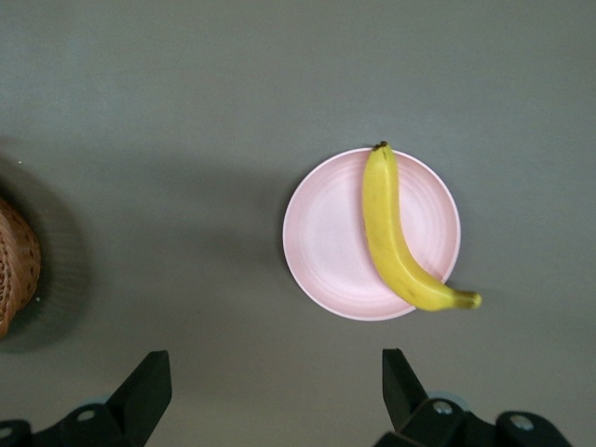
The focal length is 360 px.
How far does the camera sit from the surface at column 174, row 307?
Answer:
Around 45.9cm.
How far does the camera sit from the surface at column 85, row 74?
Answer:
Around 42.3cm.
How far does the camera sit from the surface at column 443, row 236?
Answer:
Around 40.4cm.
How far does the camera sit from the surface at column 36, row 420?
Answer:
Around 49.8cm.
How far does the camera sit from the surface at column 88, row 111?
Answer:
Around 42.9cm.
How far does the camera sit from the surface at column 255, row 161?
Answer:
Around 42.4cm.
